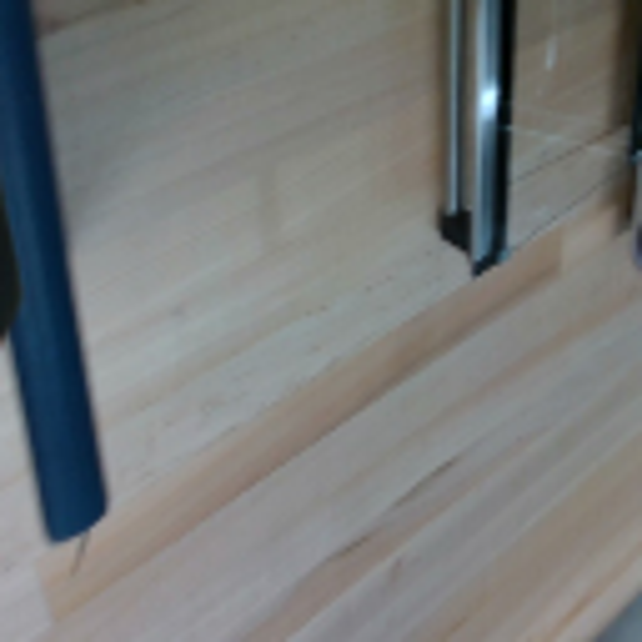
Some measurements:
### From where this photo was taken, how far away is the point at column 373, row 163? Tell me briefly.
0.381 m or so.

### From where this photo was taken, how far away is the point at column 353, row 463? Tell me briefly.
0.439 m or so.

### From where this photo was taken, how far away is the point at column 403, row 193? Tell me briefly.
0.398 m or so.

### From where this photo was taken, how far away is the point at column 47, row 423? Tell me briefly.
0.178 m or so.

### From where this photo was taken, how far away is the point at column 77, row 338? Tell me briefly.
0.182 m or so.

